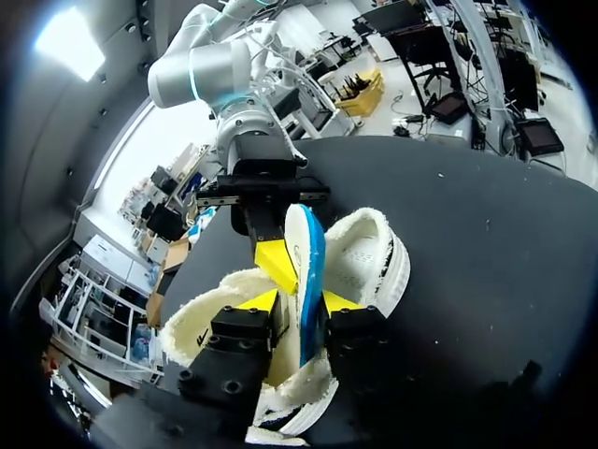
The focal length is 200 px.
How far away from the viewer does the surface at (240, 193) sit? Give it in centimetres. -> 17.5cm
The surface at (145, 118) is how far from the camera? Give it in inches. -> 115.2in
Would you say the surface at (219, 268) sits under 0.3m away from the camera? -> No
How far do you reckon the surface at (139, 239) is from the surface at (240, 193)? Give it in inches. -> 186.0in
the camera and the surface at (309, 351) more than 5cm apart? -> Yes
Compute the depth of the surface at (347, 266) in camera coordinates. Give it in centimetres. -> 16.9cm
